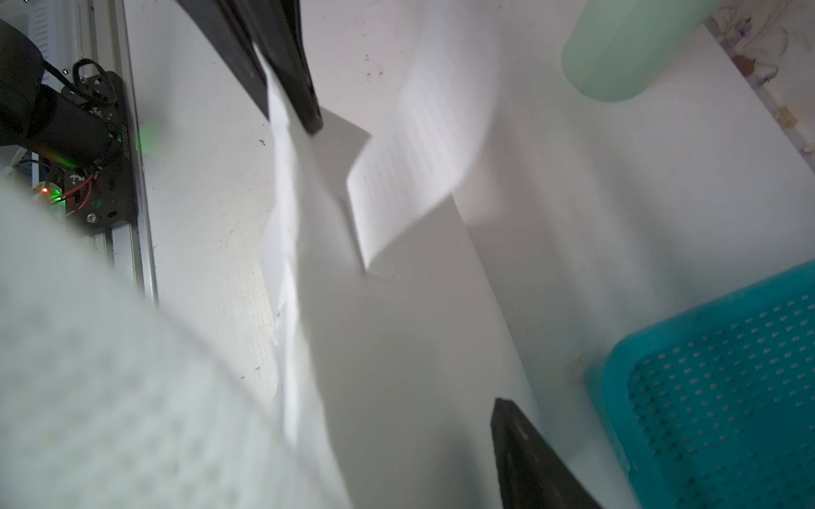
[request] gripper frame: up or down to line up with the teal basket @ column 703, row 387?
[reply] Down
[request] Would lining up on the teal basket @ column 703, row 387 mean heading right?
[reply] Yes
